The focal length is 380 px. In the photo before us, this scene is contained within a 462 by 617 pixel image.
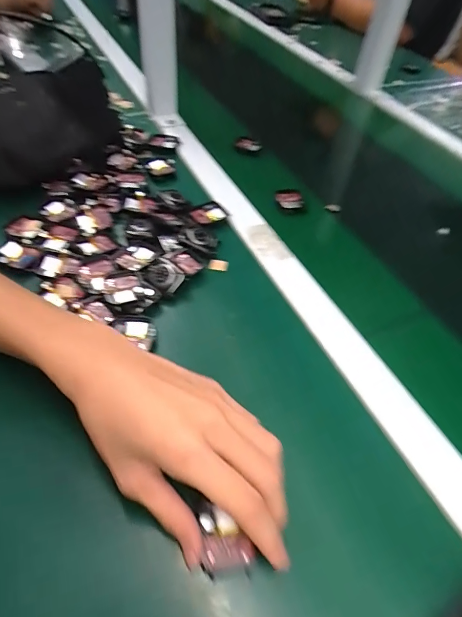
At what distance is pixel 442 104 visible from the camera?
785mm

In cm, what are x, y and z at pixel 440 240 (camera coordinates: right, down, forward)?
(60.7, -19.6, 110.6)

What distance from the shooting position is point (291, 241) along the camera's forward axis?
39.76 inches

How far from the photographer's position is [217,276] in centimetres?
41.1

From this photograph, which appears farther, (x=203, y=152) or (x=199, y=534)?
(x=203, y=152)

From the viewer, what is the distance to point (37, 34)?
0.817 meters

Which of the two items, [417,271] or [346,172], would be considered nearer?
[346,172]

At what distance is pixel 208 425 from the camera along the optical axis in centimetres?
22.6

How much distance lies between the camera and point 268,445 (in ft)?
0.800

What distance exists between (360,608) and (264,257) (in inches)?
13.20

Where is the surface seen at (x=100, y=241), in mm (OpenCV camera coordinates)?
(-144, -74, 422)

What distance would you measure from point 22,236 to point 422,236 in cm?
104.1

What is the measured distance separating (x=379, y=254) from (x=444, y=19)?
26.95 inches

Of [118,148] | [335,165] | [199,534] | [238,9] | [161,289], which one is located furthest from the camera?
[238,9]

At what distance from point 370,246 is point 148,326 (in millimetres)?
900

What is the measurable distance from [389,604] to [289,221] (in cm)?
78.9

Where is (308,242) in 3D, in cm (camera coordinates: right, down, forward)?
(20.6, -17.5, 102.0)

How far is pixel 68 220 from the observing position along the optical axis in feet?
1.430

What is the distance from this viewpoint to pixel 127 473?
23.8cm

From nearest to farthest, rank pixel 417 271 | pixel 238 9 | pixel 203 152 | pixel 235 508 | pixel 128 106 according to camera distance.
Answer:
1. pixel 235 508
2. pixel 203 152
3. pixel 128 106
4. pixel 417 271
5. pixel 238 9

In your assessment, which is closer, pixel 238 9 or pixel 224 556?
pixel 224 556

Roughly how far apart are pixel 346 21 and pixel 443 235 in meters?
0.690

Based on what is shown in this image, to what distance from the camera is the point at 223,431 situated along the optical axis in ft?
0.752
